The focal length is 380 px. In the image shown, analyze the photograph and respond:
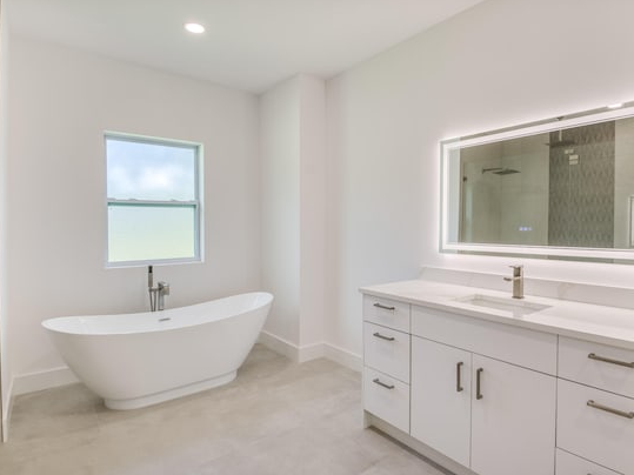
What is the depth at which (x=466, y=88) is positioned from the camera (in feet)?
8.30

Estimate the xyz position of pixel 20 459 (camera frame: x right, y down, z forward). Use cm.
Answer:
(-163, 122, 218)

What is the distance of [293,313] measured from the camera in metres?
3.76

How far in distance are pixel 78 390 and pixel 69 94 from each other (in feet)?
7.80

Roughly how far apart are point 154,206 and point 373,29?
254cm

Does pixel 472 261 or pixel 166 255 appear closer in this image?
pixel 472 261

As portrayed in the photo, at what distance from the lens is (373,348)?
2.35 m

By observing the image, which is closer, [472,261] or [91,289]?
[472,261]

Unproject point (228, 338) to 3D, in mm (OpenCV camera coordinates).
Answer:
(-682, 782, 3000)

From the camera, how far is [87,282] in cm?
332

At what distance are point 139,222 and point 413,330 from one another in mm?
2806

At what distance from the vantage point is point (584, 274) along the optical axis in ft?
6.42

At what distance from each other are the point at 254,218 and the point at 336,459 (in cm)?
270

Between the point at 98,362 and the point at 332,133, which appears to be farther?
the point at 332,133

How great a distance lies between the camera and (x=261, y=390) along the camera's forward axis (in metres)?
3.01

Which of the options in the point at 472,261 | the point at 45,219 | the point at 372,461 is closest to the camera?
the point at 372,461

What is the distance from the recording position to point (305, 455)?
2.15 meters

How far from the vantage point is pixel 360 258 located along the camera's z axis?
337 cm

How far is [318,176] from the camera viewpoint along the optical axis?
12.2 ft

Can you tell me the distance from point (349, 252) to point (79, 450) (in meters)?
2.34

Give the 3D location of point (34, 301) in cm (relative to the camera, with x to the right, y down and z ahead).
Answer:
(-222, 50, 310)

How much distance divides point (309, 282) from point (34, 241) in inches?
89.2

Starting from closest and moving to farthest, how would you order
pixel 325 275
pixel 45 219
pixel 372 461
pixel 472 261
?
pixel 372 461 → pixel 472 261 → pixel 45 219 → pixel 325 275
